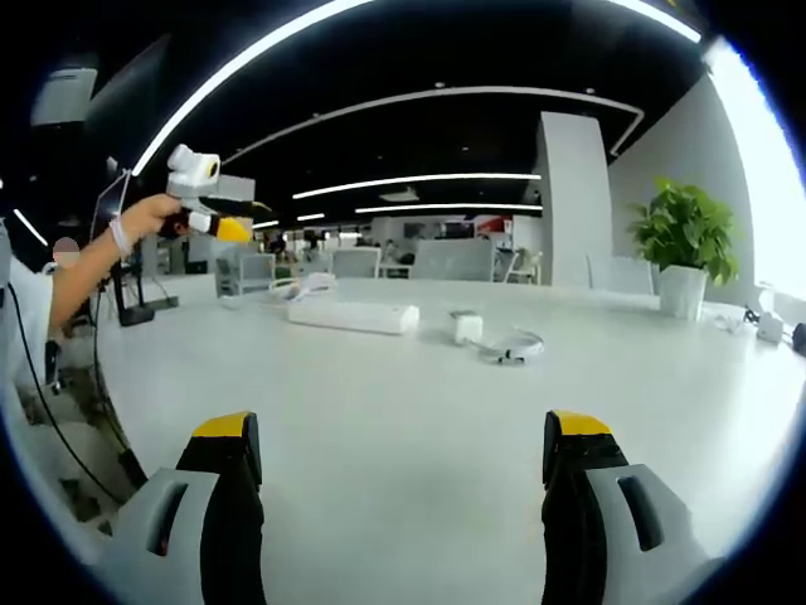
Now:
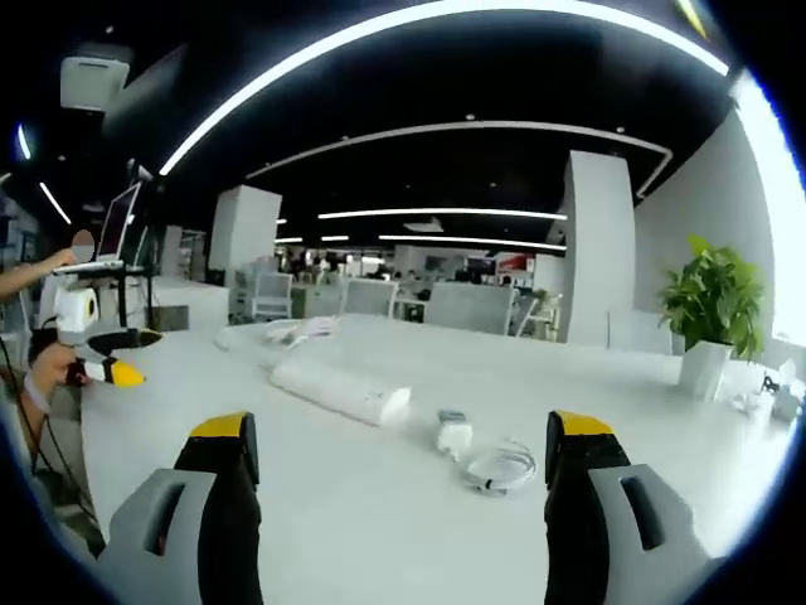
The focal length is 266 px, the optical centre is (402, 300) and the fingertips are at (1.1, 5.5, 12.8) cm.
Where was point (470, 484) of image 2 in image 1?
[491, 358]
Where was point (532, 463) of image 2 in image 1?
[540, 340]
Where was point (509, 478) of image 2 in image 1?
[525, 347]
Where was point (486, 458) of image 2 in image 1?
[501, 339]
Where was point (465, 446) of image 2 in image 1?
[478, 336]
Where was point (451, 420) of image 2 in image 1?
[464, 314]
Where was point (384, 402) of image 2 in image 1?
[400, 315]
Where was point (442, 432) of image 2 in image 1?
[458, 325]
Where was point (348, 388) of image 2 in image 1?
[363, 311]
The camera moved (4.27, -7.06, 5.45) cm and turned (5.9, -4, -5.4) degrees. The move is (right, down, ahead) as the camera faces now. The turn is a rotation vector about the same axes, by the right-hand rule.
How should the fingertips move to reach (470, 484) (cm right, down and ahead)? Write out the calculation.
In image 1: (491, 358)
Lens distortion: too large to triangulate
Estimated depth: about 20.3 cm
Right of the camera: about 6.4 cm
Down from the camera: about 17.5 cm
From the fingertips = (right, down, depth) - fingertips = (6.4, 17.5, 20.3) - (1.1, 5.5, 12.8) = (5.3, 12.0, 7.5) cm
Between the fingers? no
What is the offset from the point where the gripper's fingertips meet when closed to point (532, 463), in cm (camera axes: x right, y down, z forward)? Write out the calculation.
In image 1: (540, 340)
Lens distortion: too large to triangulate
Estimated depth: about 20.1 cm
Right of the camera: about 12.6 cm
Down from the camera: about 15.9 cm
From the fingertips = (right, down, depth) - fingertips = (12.6, 15.9, 20.1) - (1.1, 5.5, 12.8) = (11.5, 10.4, 7.3) cm
Between the fingers? no
